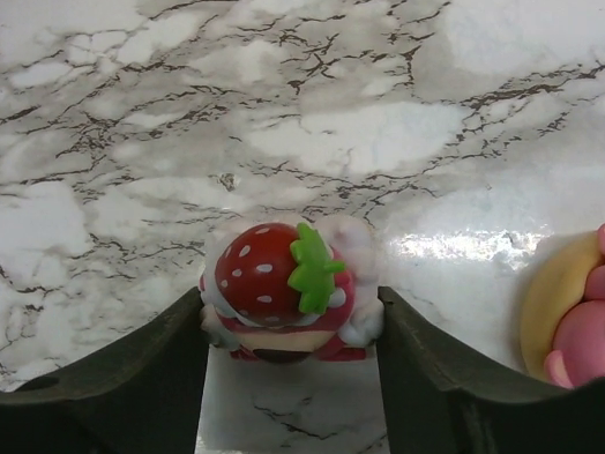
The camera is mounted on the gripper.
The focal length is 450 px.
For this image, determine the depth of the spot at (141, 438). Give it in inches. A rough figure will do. 3in.
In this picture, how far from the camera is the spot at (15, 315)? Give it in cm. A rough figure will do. The spot at (15, 315) sits about 16cm away.
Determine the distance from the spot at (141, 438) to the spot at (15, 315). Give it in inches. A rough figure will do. It comes to 4in.
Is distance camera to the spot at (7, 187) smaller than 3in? no
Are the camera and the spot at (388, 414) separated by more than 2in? yes
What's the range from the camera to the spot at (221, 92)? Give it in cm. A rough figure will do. The camera is 17cm from the spot at (221, 92).
